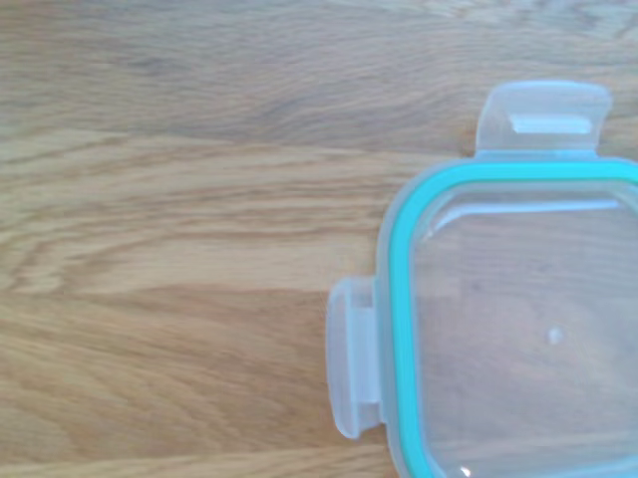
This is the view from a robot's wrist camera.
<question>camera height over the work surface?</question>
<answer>Approximately 0.200 m</answer>
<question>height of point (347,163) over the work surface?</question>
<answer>Approximately 0.000 m</answer>
